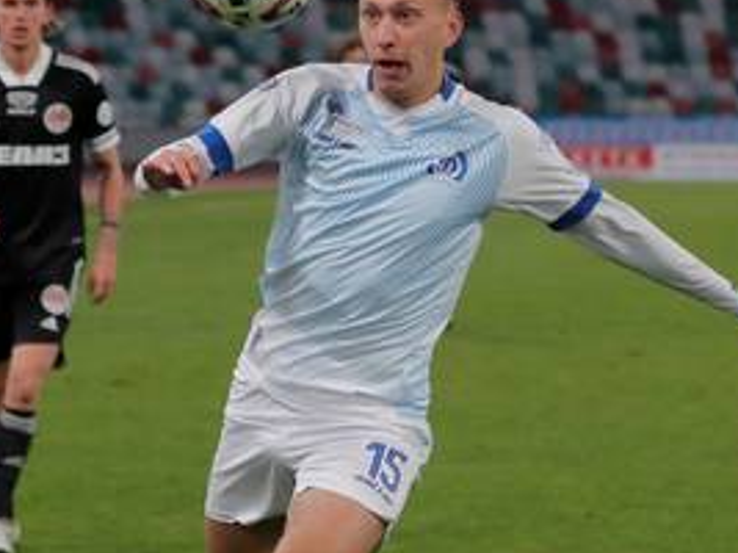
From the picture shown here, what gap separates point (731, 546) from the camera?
27274 mm

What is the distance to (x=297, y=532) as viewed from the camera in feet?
52.2

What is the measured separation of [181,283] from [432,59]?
39194 mm

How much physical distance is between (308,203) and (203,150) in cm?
91

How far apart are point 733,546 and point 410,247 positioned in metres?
10.8

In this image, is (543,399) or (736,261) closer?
(543,399)

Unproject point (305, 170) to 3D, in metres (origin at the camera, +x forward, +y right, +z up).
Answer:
(16.80, -0.18, 0.30)

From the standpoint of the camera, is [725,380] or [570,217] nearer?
[570,217]

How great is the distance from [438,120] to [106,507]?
12.7m

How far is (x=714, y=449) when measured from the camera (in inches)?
1345

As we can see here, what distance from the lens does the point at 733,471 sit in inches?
1274

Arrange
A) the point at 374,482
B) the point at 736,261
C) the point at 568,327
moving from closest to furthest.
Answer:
the point at 374,482 < the point at 568,327 < the point at 736,261

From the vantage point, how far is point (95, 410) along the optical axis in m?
37.4

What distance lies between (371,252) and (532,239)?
53.0m

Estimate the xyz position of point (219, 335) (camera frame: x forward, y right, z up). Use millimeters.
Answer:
(46215, -1141, -455)

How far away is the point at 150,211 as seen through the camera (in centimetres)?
7788

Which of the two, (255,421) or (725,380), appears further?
(725,380)

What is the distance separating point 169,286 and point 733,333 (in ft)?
29.2

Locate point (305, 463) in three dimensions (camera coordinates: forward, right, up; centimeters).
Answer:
(1637, -17, -51)

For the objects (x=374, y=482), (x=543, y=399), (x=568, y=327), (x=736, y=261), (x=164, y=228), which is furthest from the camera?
(x=164, y=228)

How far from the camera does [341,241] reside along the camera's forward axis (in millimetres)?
16589

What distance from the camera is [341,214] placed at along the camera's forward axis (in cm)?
1660

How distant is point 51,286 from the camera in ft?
87.0
